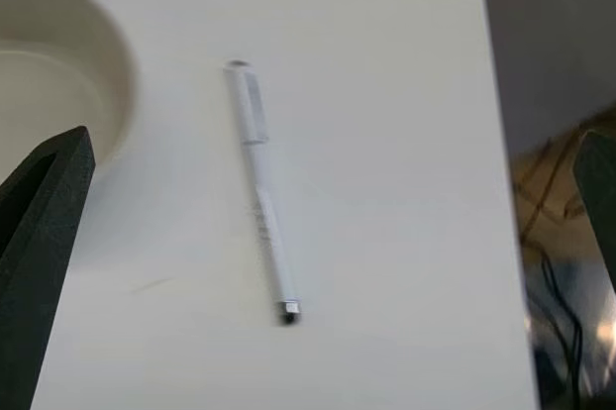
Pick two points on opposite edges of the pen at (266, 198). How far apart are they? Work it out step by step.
Actual span: about 14.3 cm
Edge pixels: (239, 60), (291, 323)
Apparent span = sqrt((291 - 239)^2 + (323 - 60)^2) = 268 px
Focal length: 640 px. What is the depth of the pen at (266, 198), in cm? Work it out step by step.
Depth = focal length * actual span / apparent span = 640 * 14.3 / 268 = 34.1 cm
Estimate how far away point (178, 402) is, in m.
0.279
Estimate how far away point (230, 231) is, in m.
0.315
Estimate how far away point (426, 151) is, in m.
0.365
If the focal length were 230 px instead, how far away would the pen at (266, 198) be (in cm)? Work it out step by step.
Depth = focal length * actual span / apparent span = 230 * 14.3 / 268 = 12.3 cm
